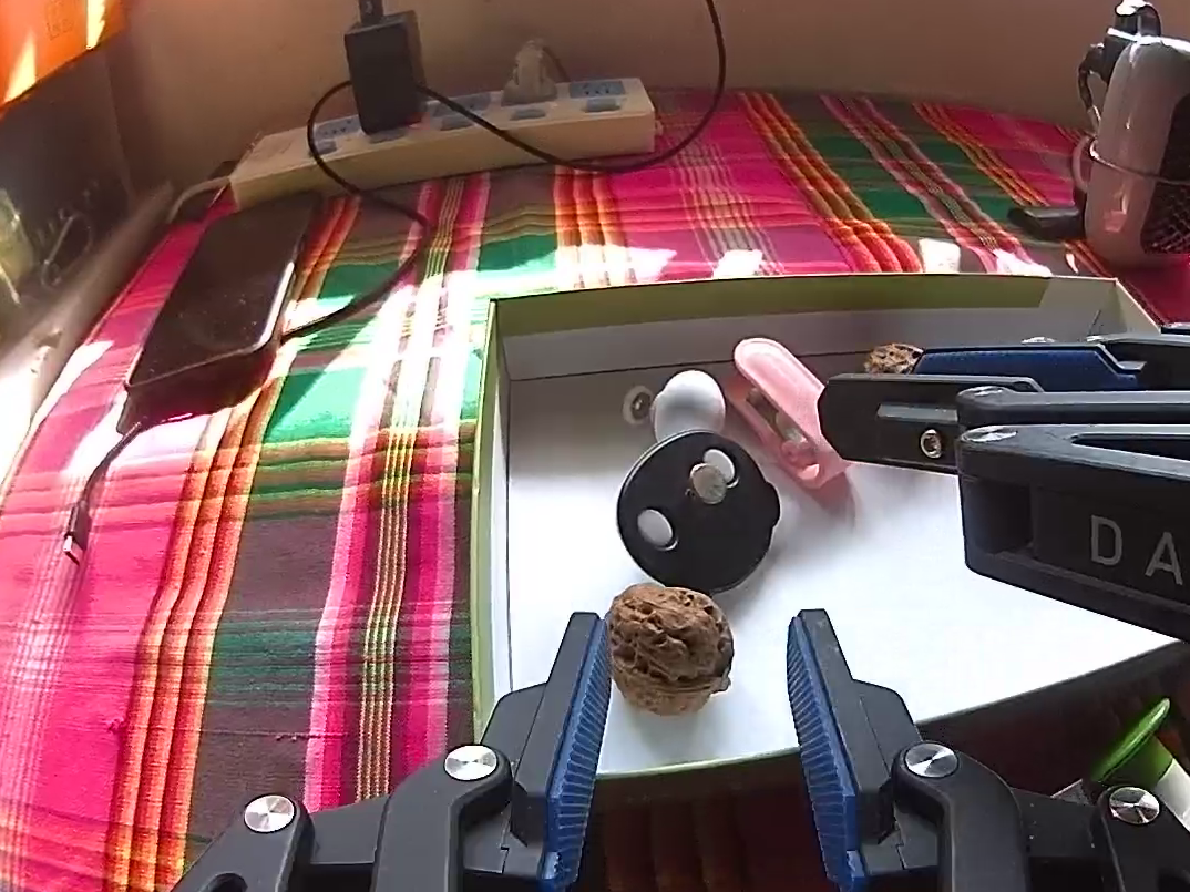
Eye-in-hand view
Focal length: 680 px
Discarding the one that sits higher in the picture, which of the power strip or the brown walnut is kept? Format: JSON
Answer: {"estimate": "the brown walnut"}
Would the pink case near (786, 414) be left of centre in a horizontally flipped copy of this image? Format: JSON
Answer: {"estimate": "yes"}
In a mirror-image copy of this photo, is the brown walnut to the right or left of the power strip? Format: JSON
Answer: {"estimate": "left"}
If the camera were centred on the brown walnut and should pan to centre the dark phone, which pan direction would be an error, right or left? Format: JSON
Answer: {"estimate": "right"}
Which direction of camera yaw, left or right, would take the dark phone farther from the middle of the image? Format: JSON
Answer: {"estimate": "right"}
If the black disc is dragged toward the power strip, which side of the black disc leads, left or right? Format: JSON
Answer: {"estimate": "left"}
